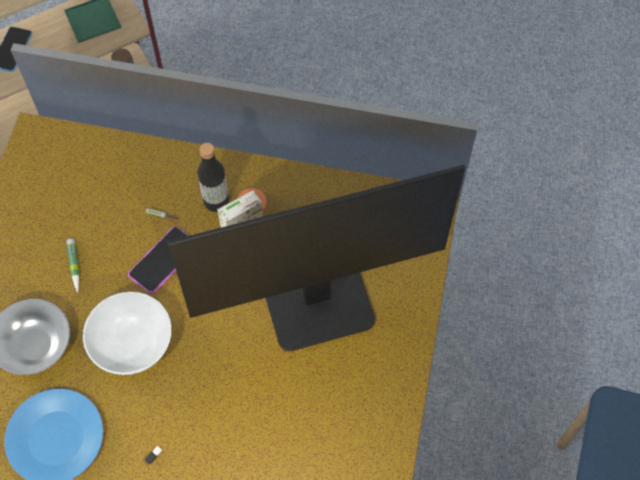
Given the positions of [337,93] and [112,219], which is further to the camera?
[337,93]

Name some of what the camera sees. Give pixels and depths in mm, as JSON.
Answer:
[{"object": "plate", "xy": [53, 435], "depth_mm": 2164}, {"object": "bottle", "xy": [212, 179], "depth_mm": 2275}]

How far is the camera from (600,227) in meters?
3.237

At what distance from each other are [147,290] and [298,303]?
1.110 feet

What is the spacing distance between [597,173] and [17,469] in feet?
6.728

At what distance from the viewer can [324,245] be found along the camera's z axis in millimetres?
2018

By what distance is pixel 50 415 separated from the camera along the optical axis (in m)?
2.183

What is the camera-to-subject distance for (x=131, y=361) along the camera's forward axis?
88.00 inches

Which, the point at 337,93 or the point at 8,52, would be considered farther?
the point at 337,93

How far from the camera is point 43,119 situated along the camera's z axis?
251.6 centimetres

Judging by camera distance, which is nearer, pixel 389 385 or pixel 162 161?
pixel 389 385

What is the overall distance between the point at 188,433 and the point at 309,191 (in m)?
0.632

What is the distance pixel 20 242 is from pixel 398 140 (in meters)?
0.906

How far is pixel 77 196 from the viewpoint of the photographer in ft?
7.945

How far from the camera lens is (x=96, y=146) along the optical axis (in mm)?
2483

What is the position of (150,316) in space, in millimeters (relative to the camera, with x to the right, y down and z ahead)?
(-371, 167, 2265)

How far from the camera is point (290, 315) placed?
7.475 ft

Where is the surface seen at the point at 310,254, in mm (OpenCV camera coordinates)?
(-19, 29, 2036)
